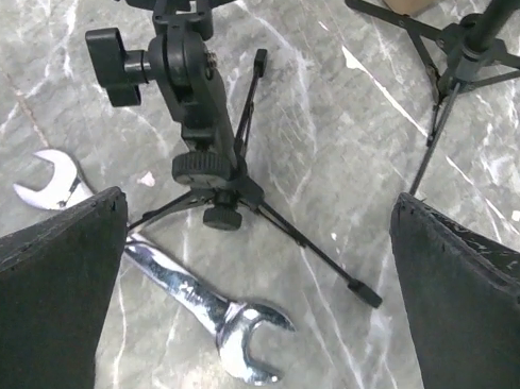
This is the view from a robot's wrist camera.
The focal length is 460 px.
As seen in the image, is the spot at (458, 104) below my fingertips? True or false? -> False.
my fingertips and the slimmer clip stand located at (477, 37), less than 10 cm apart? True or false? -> False.
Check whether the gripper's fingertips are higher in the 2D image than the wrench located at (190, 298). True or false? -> True.
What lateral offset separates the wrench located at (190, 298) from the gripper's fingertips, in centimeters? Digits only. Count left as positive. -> +5.0
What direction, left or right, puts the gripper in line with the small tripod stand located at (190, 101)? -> left
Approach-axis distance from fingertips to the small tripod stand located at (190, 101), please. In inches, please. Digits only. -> 1.0
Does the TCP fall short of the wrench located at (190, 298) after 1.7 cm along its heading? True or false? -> True.
